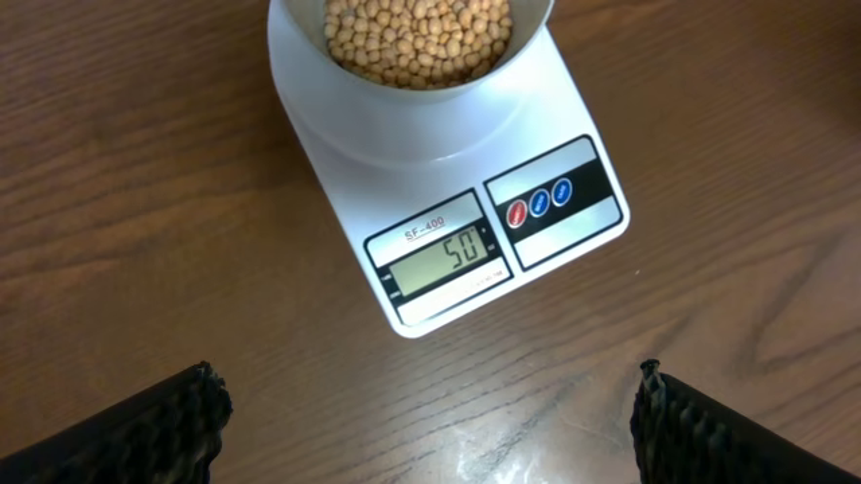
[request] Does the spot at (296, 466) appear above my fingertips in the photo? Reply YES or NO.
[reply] NO.
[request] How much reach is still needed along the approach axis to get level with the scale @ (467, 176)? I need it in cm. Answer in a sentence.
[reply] The approach depth from the fingertips to the scale @ (467, 176) is about 16.0 centimeters.
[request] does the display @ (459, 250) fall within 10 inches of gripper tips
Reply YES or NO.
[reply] YES
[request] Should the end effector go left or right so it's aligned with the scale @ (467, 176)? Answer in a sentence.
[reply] With the gripper as reference, the scale @ (467, 176) sits to the right.
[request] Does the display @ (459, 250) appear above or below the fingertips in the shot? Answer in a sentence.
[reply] In the shot, the display @ (459, 250) is above the fingertips.
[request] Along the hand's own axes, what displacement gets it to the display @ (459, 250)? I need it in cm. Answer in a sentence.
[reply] The fingertips will meet the display @ (459, 250) after a gripper-frame move of 1.4 centimeters right, 3.8 centimeters down and 14.4 centimeters forward.
